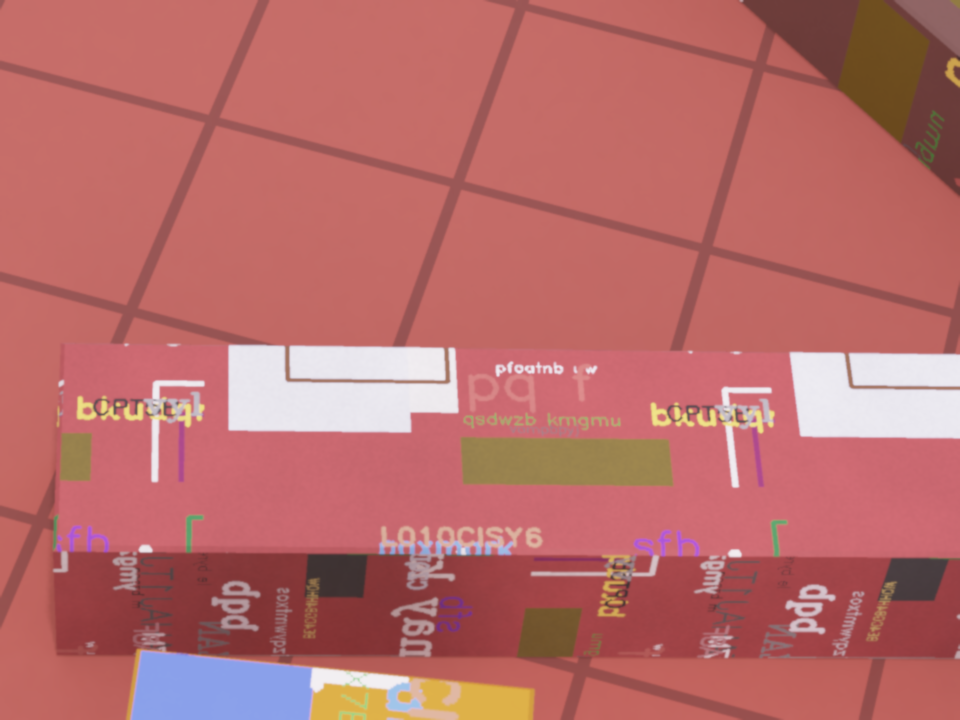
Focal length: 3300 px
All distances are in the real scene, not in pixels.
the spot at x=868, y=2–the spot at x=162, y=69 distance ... 147 mm
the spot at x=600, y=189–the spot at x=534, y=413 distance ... 93 mm
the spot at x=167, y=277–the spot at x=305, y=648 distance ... 92 mm
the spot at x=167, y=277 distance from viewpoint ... 654 mm
